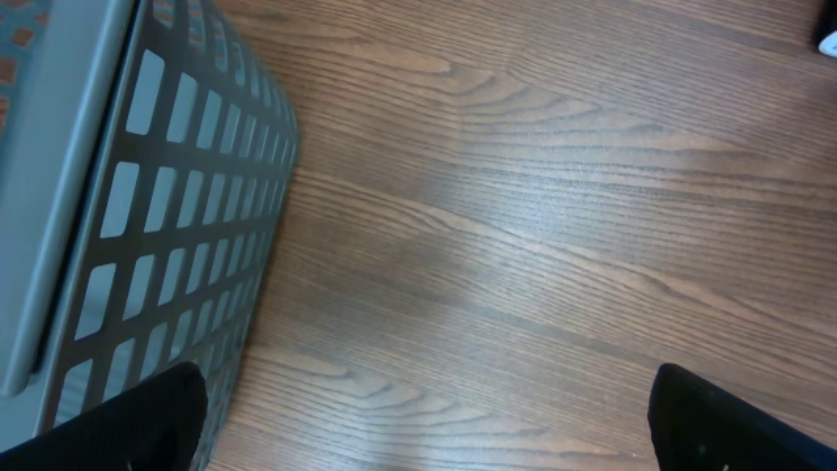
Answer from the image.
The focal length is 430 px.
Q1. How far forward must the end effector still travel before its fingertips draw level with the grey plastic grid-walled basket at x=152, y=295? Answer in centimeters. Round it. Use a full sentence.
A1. In the gripper's forward direction, the gap from the tips to the grey plastic grid-walled basket at x=152, y=295 measures 8 cm.

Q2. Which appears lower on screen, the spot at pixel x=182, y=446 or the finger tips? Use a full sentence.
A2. In the image, the spot at pixel x=182, y=446 appears lower than the finger tips.

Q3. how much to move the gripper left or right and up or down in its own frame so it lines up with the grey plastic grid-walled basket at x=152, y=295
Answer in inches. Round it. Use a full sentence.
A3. The in-plane displacement from the gripper axis to the grey plastic grid-walled basket at x=152, y=295 amounts to 4 in to the left and 1 in down.

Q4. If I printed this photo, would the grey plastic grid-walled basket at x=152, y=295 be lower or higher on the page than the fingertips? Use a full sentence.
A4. The grey plastic grid-walled basket at x=152, y=295 is higher in the photo.

